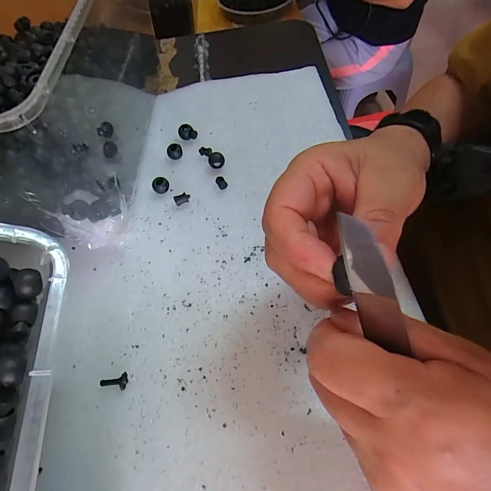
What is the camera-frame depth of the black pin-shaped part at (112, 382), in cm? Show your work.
Edge pixels: (99, 385), (127, 375)
True size parallel to the image plane ~ 2.1 cm
Apparent size = sqrt((127 - 99)**2 + (385 - 375)**2) = 30 px
Focal length ~ 320 px
Depth = focal length * true size / apparent size = 320 * 2.1 / 30 = 22.4 cm
